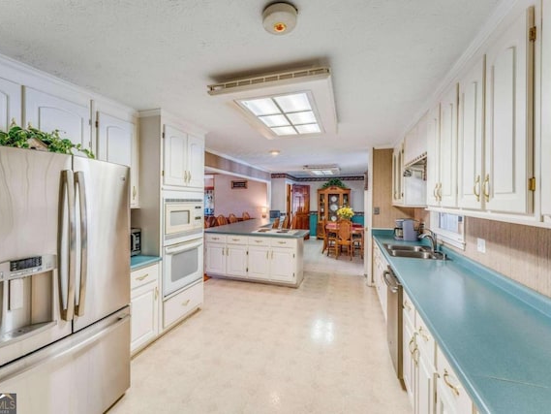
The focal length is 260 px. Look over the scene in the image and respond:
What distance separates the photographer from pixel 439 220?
308 centimetres

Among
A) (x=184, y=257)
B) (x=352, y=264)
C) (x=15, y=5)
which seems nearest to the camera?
(x=15, y=5)

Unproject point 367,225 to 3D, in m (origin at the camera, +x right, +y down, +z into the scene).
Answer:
(1.58, 0.32, 4.53)

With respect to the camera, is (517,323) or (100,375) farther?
(100,375)

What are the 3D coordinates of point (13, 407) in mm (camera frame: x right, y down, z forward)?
(-1276, 972, 1183)

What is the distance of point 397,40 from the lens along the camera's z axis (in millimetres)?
1479

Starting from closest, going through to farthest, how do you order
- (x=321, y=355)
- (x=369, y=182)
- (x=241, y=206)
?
(x=321, y=355) < (x=369, y=182) < (x=241, y=206)

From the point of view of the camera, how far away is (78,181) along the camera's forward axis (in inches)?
57.4

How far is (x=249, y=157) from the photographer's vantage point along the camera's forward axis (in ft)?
17.5

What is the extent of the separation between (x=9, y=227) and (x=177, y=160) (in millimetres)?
1733

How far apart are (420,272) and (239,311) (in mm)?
2192

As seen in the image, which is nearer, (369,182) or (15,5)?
(15,5)

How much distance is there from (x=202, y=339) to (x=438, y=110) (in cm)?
298

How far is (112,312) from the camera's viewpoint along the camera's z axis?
1740mm

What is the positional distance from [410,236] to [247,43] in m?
3.23

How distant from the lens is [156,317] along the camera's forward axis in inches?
99.1

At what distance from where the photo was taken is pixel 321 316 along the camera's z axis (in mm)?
3182

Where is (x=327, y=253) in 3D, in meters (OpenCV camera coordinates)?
(1.33, 1.21, 6.71)

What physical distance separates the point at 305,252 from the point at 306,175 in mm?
3304

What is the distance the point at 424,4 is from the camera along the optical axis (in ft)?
3.96

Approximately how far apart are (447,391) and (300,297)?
9.19 feet

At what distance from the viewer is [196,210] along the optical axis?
3152 mm

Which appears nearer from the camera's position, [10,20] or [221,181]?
[10,20]
